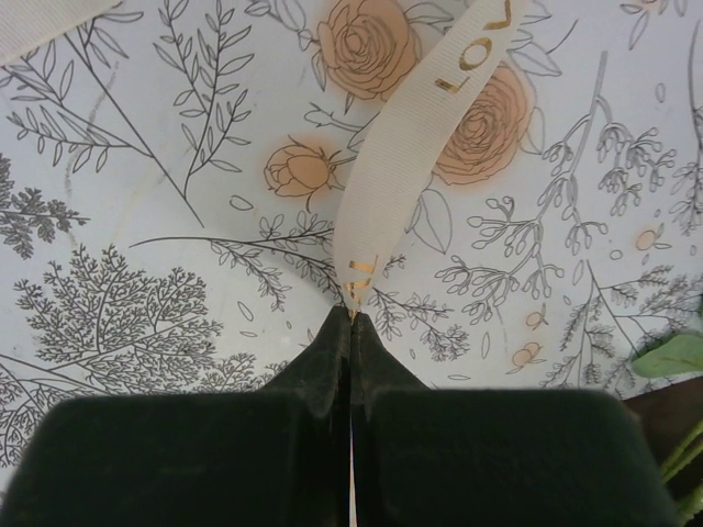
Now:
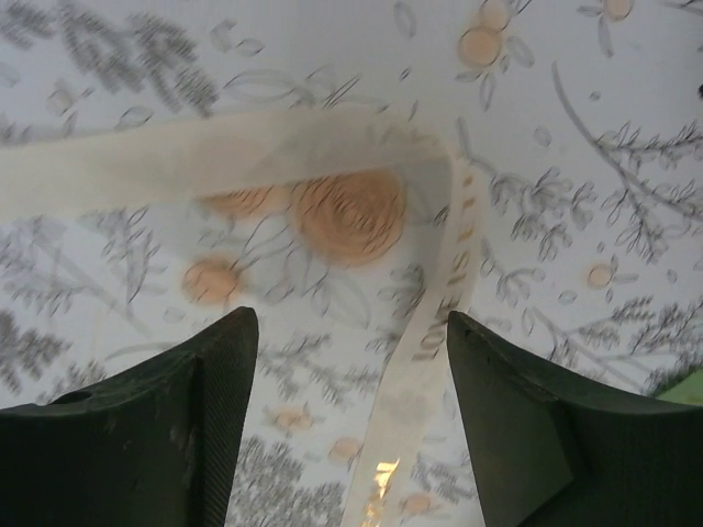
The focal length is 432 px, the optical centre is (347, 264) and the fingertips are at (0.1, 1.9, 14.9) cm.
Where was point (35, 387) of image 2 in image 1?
[19, 269]
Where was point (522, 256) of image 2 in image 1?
[598, 207]
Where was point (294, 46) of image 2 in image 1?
out of view
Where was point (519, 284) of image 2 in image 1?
[585, 235]
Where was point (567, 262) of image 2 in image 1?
[628, 222]
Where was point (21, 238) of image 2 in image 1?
[58, 50]
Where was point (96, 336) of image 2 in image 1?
[127, 213]
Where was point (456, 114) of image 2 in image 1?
[603, 48]
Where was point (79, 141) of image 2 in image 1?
out of view
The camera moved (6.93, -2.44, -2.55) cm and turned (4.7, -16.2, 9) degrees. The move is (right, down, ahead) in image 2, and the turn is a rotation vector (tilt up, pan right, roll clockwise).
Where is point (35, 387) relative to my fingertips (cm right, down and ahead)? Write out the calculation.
Same point in image 1: (19, 269)
Lens distortion: small
Corrected for the turn = (19, 269) rotated by (-4.7, 16.2, -9) degrees = (185, 337)
Disparity in x = 185 - 35 = 150 px
Pixels from centre = 185 - 347 = -162 px
Depth = (focal length * move right - pixels from centre * move ahead) / disparity = (432 * 6.93 - (-162) * (-2.55)) / 150 = (2993.76 - 413.1) / 150 = 2580.66 / 150 = 17.2 cm
Right of the camera: about -12.6 cm
Down from the camera: about 5.0 cm
From the fingertips = (right, down, depth) - fingertips = (-12.6, 5.0, 17.2) - (0.1, 1.9, 14.9) = (-12.7, 3.1, 2.3) cm
Is that point where the fingertips would close? no
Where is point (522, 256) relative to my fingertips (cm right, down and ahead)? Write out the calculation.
Same point in image 1: (598, 207)
Lens distortion: small
Corrected for the turn = (598, 207) rotated by (-4.7, 16.2, -9) degrees = (781, 175)
Disparity in x = 781 - 522 = 259 px
Pixels from centre = 781 - 347 = 434 px
Depth = (focal length * move right - pixels from centre * move ahead) / disparity = (432 * 6.93 - 434 * (-2.55)) / 259 = (2993.76 - (-1106.7)) / 259 = 4100.46 / 259 = 15.8 cm
Right of the camera = (x - centre x) * depth / focal length = (522 - 347) * 15.8 / 432 = 6.4 cm
Down from the camera = (y - centre y) * depth / focal length = (256 - 264) * 15.8 / 432 = -0.3 cm
From the fingertips = (right, down, depth) - fingertips = (6.4, -0.3, 15.8) - (0.1, 1.9, 14.9) = (6.3, -2.2, 0.9) cm
Is that point where the fingertips would close? no
